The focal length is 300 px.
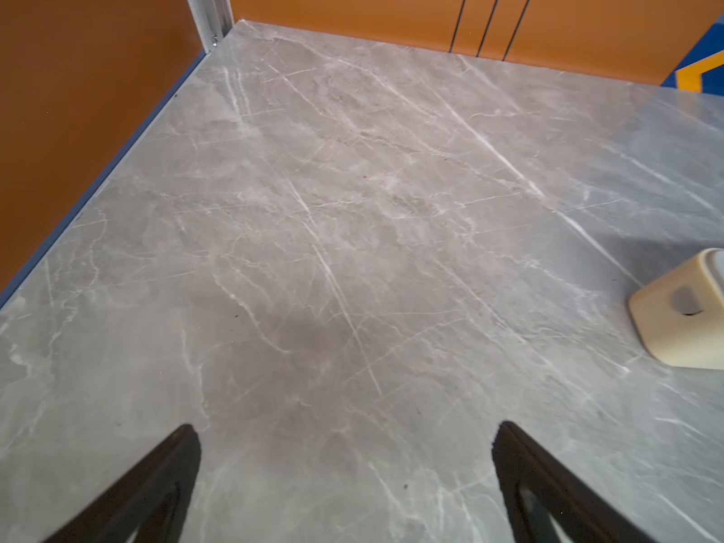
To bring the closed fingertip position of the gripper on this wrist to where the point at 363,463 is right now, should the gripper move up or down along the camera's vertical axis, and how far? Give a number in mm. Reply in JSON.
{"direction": "down", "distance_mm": 54}

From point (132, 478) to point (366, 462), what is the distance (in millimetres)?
133

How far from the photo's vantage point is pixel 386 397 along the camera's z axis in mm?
194

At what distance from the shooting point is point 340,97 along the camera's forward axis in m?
0.337

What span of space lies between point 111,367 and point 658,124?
1.829 feet

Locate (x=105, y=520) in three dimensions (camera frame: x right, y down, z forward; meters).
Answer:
(-0.052, 0.047, 0.060)

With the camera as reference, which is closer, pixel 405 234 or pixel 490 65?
pixel 405 234

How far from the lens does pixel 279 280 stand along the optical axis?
8.92 inches

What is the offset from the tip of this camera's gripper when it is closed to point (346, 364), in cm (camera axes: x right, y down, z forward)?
(-0.7, 0.8, 10.5)

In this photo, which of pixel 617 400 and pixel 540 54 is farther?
pixel 540 54

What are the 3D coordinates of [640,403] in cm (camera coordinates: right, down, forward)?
(17.8, 7.9, 20.4)

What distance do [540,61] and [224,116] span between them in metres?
0.415

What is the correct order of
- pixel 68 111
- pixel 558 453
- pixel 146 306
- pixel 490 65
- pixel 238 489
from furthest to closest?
pixel 490 65 → pixel 68 111 → pixel 146 306 → pixel 558 453 → pixel 238 489

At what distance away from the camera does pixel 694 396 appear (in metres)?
0.210

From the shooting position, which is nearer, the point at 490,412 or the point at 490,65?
the point at 490,412

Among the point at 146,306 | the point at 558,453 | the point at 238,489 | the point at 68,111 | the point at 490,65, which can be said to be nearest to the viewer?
the point at 238,489

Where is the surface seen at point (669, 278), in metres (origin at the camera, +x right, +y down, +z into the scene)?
(0.197, 0.004, 0.204)

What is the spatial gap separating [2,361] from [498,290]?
340 mm

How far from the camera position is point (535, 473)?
0.078 m

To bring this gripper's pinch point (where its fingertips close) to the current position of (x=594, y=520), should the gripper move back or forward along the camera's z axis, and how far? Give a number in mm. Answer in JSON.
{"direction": "back", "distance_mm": 33}

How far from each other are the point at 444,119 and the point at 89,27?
35.1cm

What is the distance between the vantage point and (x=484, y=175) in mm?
294

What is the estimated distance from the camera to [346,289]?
227mm

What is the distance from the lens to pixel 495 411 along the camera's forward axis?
0.195 meters

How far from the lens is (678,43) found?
379 millimetres

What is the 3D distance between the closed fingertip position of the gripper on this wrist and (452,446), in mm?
115

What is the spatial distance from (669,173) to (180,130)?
0.487 metres
